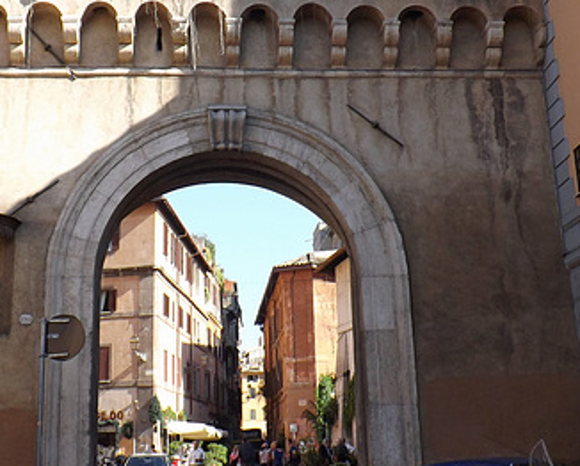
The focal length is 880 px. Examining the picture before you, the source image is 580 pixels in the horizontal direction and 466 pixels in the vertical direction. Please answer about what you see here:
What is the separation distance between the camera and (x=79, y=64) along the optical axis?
39.1ft

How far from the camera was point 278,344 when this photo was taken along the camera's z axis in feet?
149

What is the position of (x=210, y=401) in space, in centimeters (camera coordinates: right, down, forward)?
(-484, 1014, 5441)

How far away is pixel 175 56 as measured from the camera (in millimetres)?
11969

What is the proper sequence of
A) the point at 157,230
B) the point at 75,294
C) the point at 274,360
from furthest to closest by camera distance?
the point at 274,360, the point at 157,230, the point at 75,294

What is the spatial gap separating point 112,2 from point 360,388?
20.2ft

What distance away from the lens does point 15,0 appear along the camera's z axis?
11623 millimetres

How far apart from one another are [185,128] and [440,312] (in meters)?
4.13

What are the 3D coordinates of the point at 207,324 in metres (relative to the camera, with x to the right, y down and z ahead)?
(-5.14, 5.62, 55.03)

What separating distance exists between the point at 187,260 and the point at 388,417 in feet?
121

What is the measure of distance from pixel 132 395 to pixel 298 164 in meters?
26.6

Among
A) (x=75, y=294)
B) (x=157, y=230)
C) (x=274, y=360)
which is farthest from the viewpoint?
(x=274, y=360)

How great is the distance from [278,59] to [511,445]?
583 centimetres

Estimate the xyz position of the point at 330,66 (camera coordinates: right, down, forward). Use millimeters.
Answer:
(561, -2338, 12350)

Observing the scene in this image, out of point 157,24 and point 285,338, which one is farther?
point 285,338

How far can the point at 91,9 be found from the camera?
11.8 metres

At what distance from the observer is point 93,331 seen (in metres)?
11.4

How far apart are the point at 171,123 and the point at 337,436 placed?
16954 millimetres

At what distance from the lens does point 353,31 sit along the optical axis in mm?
12497

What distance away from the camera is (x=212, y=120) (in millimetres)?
11870

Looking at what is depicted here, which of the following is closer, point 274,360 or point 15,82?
point 15,82

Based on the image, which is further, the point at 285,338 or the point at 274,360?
the point at 274,360

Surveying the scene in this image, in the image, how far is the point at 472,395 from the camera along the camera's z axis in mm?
11487
